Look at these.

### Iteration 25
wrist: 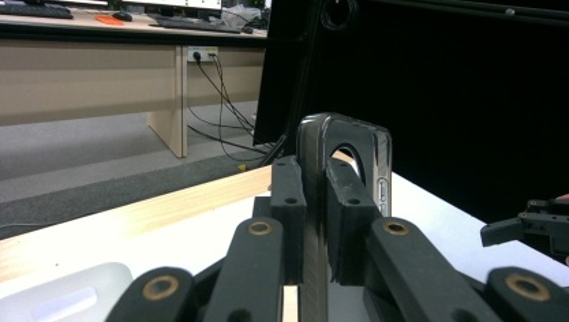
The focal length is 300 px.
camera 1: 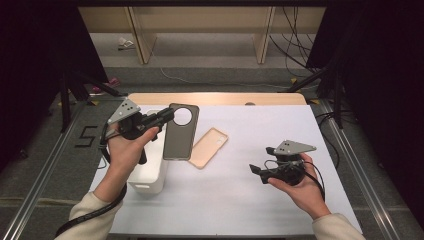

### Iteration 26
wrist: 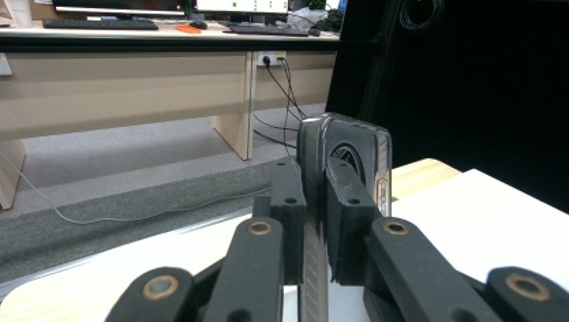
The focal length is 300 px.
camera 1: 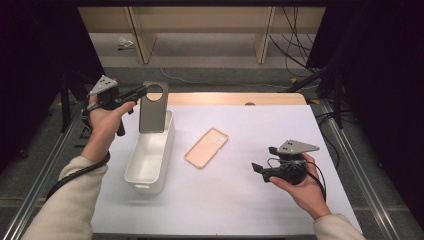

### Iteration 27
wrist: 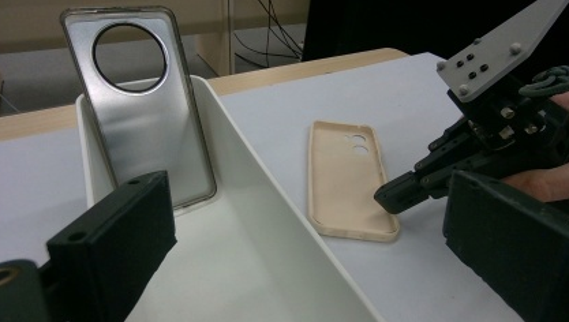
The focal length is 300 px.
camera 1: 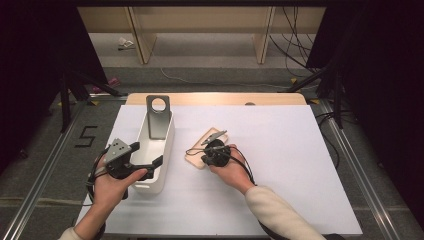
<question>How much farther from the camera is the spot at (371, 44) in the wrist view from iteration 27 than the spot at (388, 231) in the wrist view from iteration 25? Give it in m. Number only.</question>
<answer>1.34</answer>
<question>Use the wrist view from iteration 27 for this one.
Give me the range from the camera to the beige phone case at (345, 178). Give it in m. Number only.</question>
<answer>0.32</answer>
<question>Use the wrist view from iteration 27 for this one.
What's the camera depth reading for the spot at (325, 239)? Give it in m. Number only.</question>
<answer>0.26</answer>
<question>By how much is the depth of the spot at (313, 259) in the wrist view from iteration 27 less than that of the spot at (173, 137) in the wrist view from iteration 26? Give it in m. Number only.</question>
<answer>1.92</answer>
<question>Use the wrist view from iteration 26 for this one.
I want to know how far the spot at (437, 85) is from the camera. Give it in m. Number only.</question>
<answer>1.23</answer>
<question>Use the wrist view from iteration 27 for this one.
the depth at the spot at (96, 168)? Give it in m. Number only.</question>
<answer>0.19</answer>
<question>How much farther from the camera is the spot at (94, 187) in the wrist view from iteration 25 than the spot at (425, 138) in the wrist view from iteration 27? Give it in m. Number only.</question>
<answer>1.09</answer>
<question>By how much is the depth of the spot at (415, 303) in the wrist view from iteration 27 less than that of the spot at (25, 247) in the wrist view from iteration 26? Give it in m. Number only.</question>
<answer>0.96</answer>
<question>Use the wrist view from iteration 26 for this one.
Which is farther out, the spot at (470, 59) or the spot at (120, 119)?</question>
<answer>spot at (120, 119)</answer>
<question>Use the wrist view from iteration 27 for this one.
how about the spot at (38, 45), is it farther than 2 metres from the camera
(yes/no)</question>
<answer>No.</answer>
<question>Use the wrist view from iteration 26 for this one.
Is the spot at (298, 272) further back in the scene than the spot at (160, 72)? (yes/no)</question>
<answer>No.</answer>
